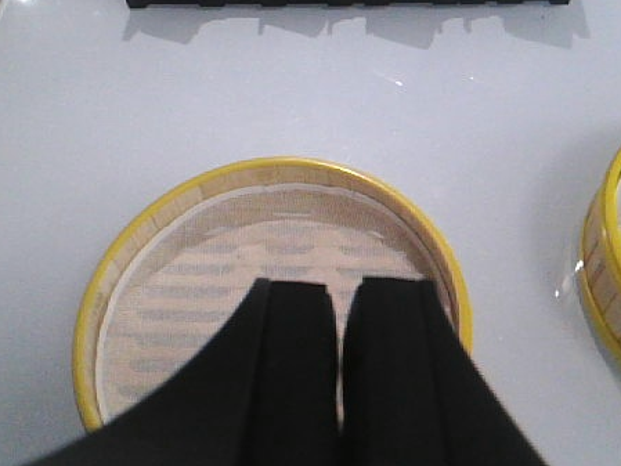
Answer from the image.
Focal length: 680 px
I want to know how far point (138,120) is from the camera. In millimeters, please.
Its depth is about 554 mm.

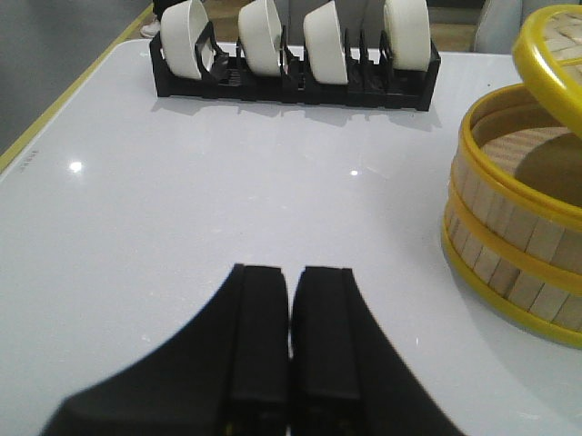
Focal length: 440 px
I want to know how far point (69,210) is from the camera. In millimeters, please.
Its depth is about 470 mm.

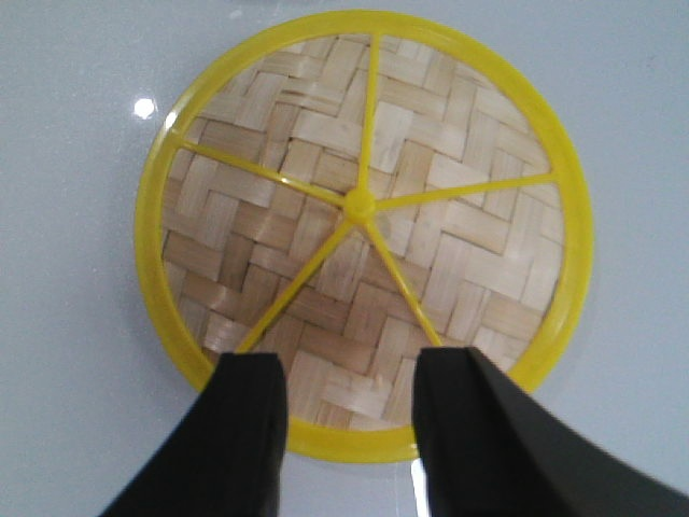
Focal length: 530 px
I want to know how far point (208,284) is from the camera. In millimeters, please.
Its depth is about 246 mm.

